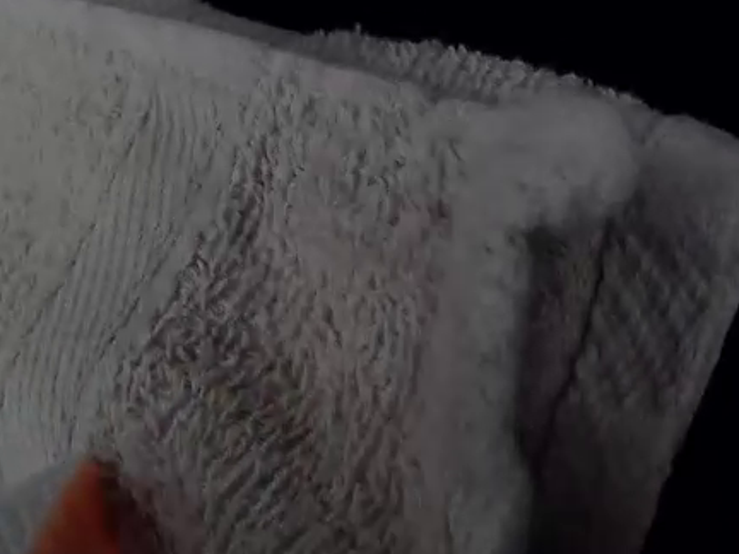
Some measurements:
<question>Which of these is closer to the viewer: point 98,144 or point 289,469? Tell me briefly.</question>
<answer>I'd say point 289,469.</answer>
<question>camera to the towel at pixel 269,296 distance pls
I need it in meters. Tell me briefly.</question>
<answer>Estimated at 0.129 m.</answer>
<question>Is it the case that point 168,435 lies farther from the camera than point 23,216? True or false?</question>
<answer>False.</answer>
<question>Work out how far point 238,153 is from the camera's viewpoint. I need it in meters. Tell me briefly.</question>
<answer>Approximately 0.134 m.</answer>
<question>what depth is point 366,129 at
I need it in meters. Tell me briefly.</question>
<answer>Its depth is about 0.124 m.</answer>
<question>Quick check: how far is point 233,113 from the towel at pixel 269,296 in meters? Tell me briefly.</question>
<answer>Best guess: 0.028 m.</answer>
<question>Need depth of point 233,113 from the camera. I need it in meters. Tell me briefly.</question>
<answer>0.135 m from the camera.</answer>
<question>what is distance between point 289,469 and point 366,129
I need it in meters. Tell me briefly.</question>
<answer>About 0.046 m apart.</answer>
